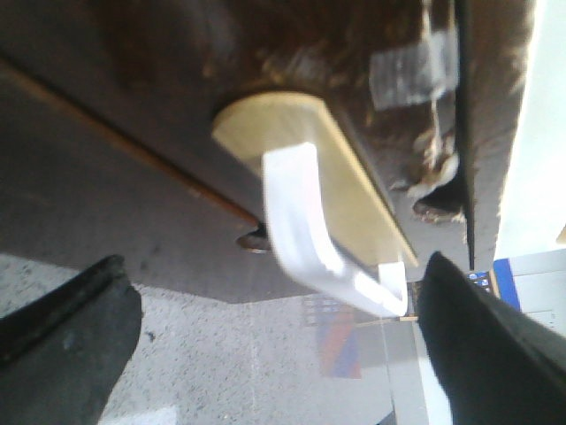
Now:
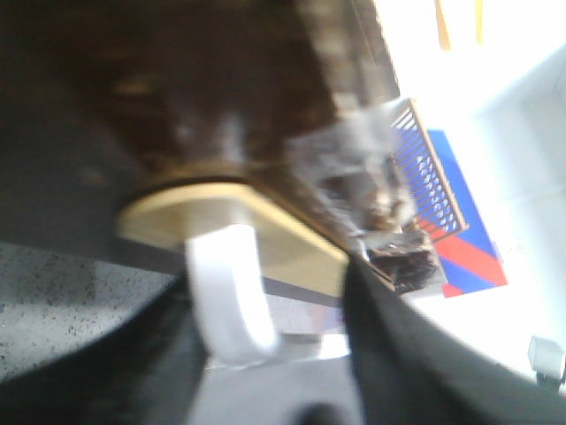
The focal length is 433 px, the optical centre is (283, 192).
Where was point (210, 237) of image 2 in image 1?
moved
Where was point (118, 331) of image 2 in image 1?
on the gripper
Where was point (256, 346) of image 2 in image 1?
moved
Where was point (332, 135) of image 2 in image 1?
moved
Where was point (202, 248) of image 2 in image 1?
moved
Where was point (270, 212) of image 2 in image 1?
moved
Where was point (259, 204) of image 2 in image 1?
moved
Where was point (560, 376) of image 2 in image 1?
out of view
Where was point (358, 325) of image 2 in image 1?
on the gripper
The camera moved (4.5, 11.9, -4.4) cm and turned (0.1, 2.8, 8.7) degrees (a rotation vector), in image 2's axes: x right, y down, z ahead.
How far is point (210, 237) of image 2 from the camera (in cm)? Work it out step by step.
In image 1: it moved, so can't triangulate
Depth ~ 9.0 cm
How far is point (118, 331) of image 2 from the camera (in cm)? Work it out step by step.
In image 1: it moves with the camera, so can't triangulate
Depth ~ 8.2 cm
